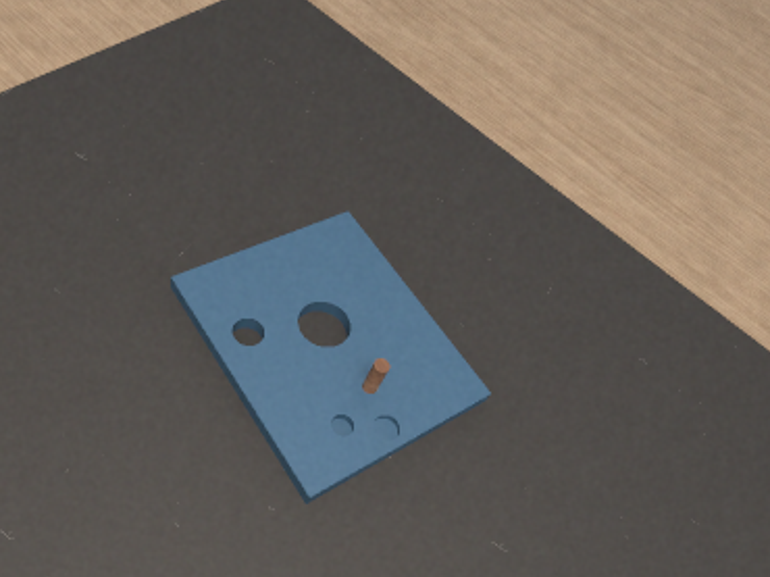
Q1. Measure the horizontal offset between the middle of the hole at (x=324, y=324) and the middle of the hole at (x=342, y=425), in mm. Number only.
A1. 80

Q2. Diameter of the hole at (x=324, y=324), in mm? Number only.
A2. 39

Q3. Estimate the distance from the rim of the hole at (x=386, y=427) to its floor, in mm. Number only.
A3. 5

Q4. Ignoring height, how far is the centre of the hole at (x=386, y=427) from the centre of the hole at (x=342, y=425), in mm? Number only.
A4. 31

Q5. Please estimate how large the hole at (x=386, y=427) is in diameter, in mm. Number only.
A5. 19

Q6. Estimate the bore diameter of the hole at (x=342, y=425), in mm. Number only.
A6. 16

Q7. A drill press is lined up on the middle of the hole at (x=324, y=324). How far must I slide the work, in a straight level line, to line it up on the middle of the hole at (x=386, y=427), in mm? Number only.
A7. 89

